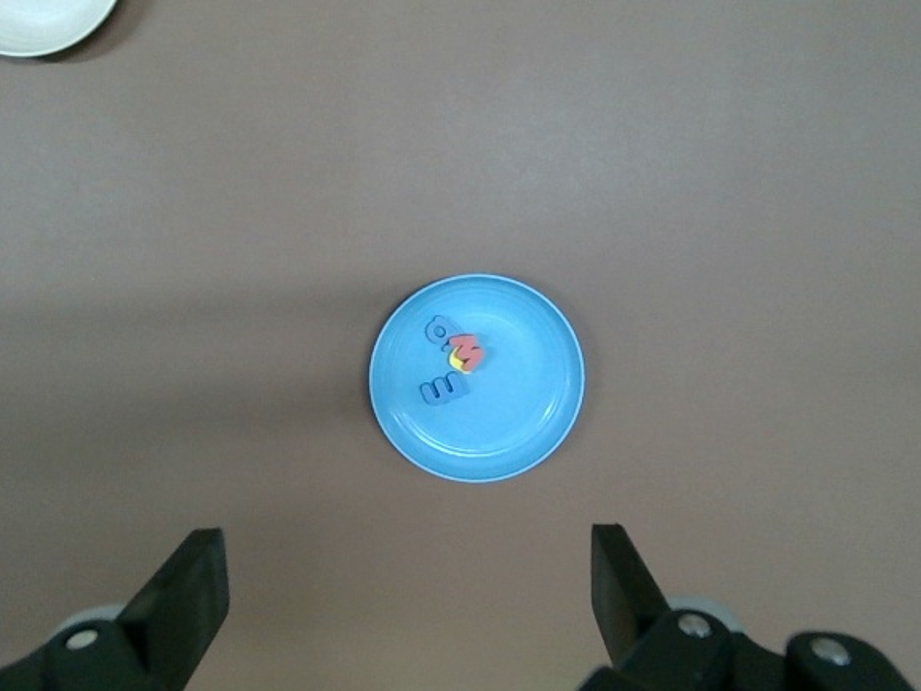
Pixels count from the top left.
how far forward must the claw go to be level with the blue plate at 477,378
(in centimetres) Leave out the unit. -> 42.1
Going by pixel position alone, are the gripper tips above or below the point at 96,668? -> above
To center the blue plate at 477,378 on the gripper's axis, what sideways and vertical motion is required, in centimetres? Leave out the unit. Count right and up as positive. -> [4.0, -5.4]
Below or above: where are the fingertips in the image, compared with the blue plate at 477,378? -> below
